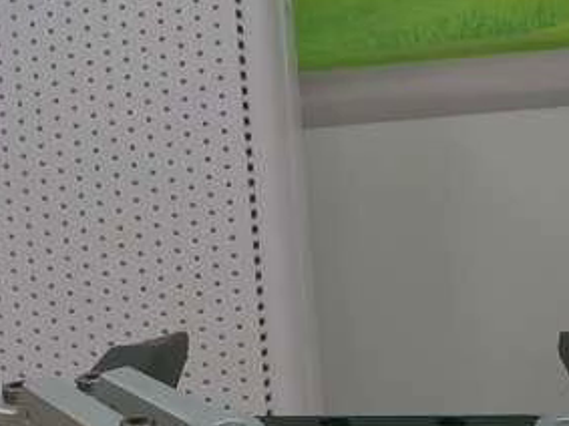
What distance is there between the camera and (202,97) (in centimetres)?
71.7

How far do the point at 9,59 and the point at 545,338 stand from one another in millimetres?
839

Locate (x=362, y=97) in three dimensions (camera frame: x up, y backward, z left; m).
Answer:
(0.174, -1.175, -0.118)

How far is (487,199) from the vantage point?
116.4 cm

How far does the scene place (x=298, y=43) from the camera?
118.0 centimetres

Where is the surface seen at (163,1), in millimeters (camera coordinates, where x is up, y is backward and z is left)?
(193, -716, 109)

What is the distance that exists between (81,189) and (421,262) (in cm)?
60.2

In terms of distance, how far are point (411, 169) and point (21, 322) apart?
2.061 feet

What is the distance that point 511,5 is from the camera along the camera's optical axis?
3.741 ft

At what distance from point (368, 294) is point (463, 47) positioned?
39.6cm

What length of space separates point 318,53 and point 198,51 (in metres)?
0.490

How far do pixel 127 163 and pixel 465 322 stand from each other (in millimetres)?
647

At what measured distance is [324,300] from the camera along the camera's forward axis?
3.930 ft

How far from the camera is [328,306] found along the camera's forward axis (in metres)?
1.201

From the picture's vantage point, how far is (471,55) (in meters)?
1.152

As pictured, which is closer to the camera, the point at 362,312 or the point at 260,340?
the point at 260,340

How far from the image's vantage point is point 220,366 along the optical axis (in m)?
0.729

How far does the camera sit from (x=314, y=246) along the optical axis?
3.920ft

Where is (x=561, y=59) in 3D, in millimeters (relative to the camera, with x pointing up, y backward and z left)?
(228, -1137, -411)
